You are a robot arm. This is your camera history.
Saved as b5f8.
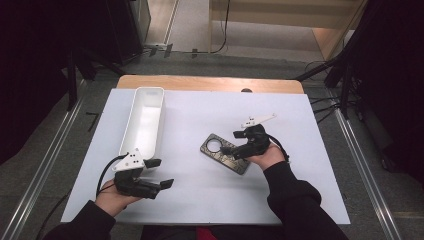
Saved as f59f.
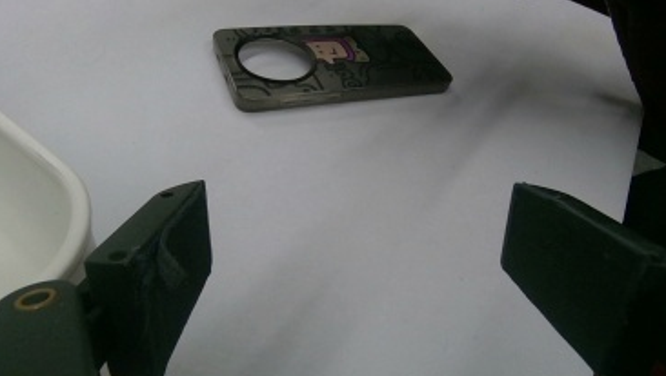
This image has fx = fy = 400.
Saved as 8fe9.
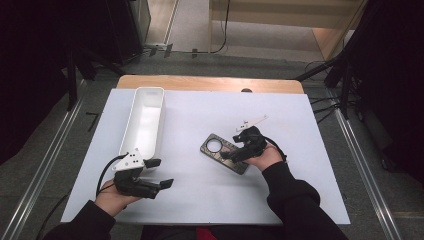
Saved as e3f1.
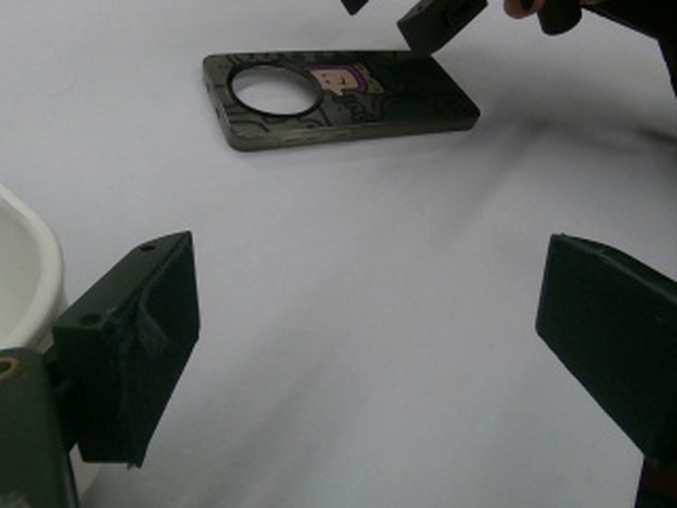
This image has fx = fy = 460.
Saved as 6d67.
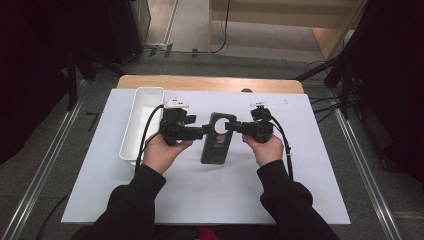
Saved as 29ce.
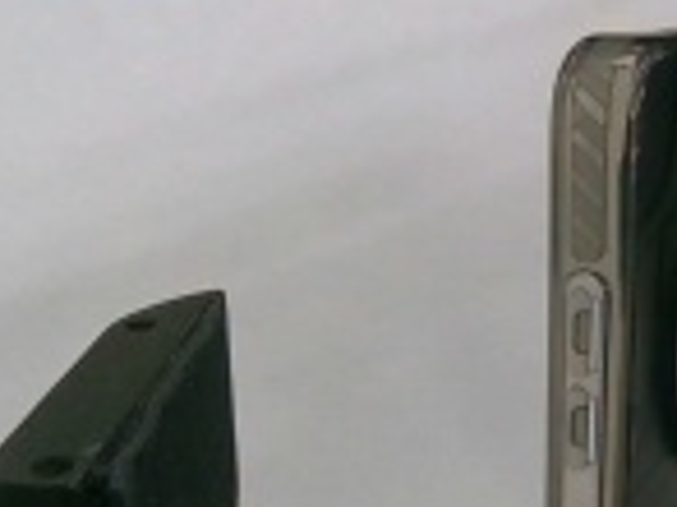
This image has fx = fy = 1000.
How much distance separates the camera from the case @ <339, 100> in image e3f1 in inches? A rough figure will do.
11 inches
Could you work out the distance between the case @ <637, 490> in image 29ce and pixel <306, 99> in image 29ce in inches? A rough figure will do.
10 inches
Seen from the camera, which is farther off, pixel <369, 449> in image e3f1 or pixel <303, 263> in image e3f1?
pixel <303, 263> in image e3f1
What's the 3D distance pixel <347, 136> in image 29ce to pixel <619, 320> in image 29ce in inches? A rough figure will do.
10 inches
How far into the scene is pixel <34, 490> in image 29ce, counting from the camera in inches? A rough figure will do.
3 inches
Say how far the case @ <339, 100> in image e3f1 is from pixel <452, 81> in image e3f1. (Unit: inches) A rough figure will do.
3 inches
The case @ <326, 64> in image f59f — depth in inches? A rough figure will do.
11 inches
